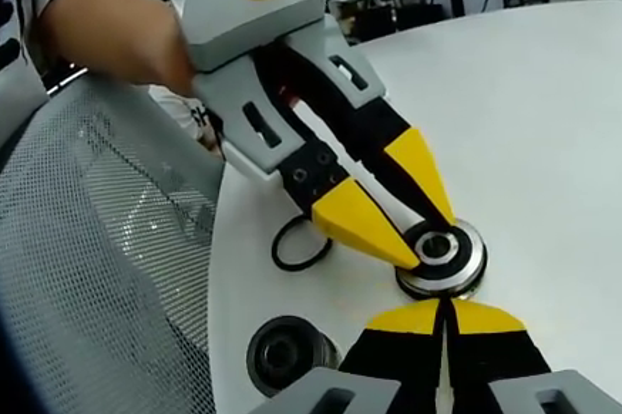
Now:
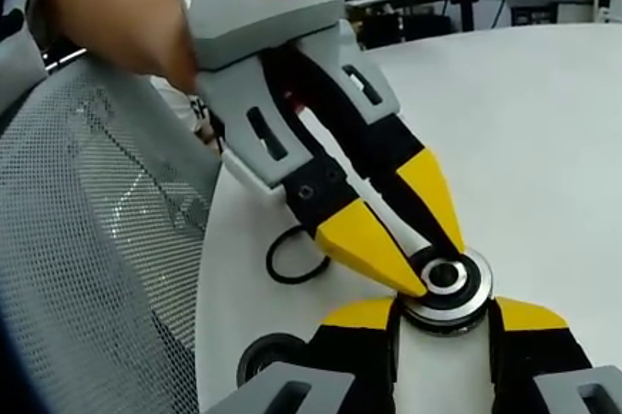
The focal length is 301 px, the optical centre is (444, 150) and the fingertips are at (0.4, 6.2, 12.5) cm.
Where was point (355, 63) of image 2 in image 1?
[341, 53]
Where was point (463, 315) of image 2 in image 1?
[456, 283]
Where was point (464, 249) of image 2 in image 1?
[455, 221]
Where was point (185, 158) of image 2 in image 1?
[190, 165]
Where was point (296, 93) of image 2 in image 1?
[289, 87]
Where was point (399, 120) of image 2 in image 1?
[385, 102]
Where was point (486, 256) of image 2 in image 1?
[475, 226]
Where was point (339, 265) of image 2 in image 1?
[339, 245]
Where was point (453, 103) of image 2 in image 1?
[444, 87]
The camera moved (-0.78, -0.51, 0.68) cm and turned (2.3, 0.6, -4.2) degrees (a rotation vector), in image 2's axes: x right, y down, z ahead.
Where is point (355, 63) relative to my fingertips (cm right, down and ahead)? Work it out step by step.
Same point in image 1: (341, 53)
Lens distortion: too large to triangulate
Estimated depth ≈ 13.5 cm
Right of the camera ≈ -4.3 cm
Down from the camera ≈ -4.1 cm
From the fingertips = (right, down, depth) − fingertips = (-4.3, -4.1, 13.5) − (0.4, 6.2, 12.5) = (-4.7, -10.3, 1.0) cm
Is that point where the fingertips would close? no
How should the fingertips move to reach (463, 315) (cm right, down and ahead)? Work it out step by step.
Same point in image 1: (456, 283)
Lens distortion: too large to triangulate
Estimated depth ≈ 10.7 cm
Right of the camera ≈ 0.8 cm
Down from the camera ≈ 6.6 cm
From the fingertips = (right, down, depth) − fingertips = (0.8, 6.6, 10.7) − (0.4, 6.2, 12.5) = (0.4, 0.4, -1.8) cm
Is that point where the fingertips would close? yes
